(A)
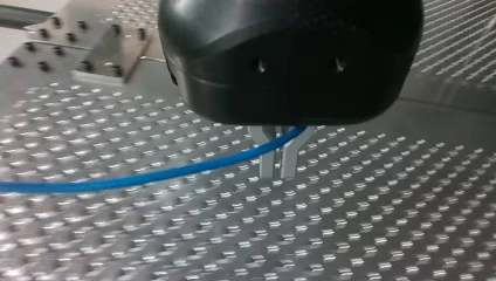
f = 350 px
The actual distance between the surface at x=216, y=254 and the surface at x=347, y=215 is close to 4.3 inches.
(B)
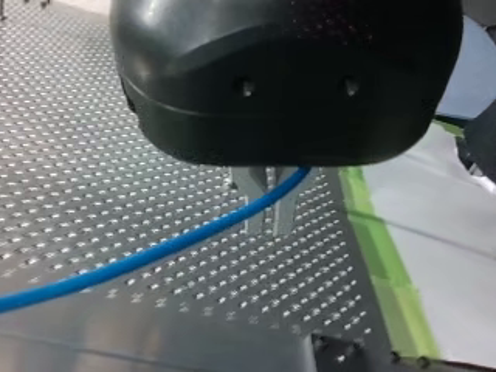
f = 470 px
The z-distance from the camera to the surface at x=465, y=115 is 41.0 inches.
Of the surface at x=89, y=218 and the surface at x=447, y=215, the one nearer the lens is the surface at x=89, y=218.
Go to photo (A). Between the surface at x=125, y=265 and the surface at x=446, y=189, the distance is 10.5 inches.
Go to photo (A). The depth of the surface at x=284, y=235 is 10.1 inches.
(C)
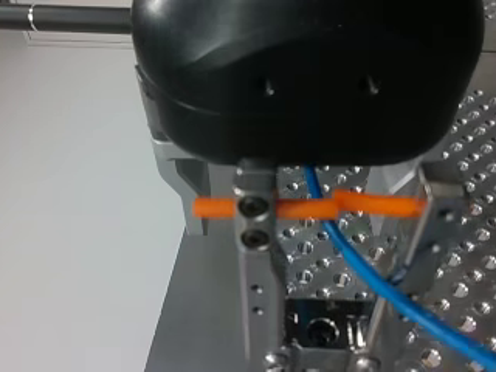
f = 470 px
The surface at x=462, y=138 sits 13.2 inches from the camera.
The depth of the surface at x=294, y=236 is 10.7 inches.
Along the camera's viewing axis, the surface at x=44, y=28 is 22.1 inches out.
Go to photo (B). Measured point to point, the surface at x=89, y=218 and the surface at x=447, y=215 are 19.9 inches apart.
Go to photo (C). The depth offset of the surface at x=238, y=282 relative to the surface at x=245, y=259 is 7.0 inches.
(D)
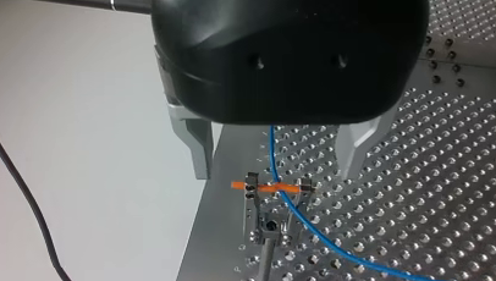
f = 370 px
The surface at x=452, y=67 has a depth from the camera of 19.8 inches.
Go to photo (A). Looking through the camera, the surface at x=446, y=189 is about 12.2 inches away.
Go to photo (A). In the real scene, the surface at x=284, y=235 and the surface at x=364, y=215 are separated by 2.8 inches, point to point.
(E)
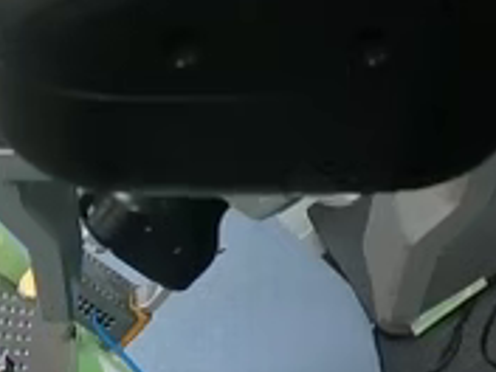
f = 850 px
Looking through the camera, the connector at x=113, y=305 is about 17.1 inches away.
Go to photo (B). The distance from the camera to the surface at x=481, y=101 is 42.6 inches.
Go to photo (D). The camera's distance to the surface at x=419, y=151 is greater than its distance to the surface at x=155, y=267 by 3.1 inches.
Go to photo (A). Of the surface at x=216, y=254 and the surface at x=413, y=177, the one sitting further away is the surface at x=413, y=177.
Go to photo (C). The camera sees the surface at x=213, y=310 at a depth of 9.4 inches.
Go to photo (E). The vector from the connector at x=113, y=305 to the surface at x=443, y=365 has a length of 33.8 inches.
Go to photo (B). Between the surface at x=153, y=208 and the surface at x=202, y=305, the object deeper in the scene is the surface at x=153, y=208.
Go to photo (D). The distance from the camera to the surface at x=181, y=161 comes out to 16.2 inches.
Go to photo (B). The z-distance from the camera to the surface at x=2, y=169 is 17.8 inches.
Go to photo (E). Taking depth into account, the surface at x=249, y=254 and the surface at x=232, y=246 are 1.4 inches apart.
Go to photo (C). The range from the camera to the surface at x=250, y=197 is 2.5 inches.
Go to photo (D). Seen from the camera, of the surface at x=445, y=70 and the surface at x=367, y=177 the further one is the surface at x=445, y=70.
